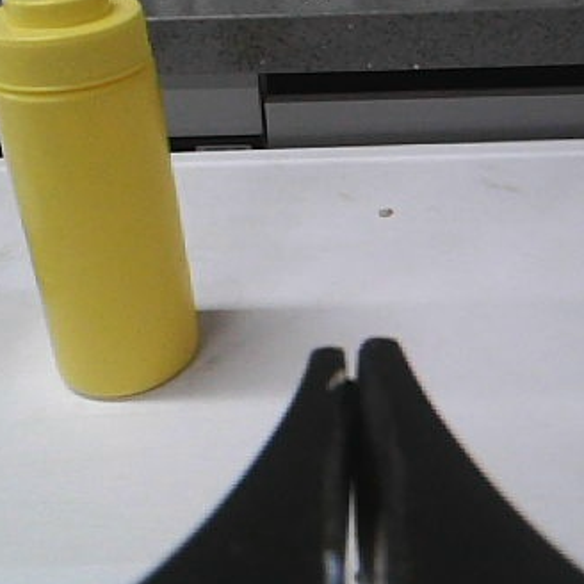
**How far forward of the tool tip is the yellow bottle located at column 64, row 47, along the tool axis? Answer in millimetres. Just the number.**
198

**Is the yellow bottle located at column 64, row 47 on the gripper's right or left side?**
left

